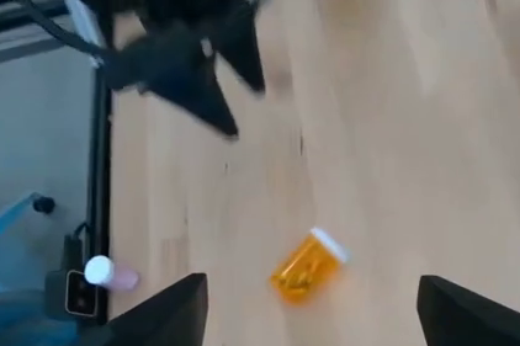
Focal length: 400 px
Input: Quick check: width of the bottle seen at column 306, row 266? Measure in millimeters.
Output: Roughly 46 millimeters.
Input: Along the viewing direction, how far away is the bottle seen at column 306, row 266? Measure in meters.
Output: Roughly 0.385 meters.
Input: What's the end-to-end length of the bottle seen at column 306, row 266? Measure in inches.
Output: Roughly 3.1 inches.
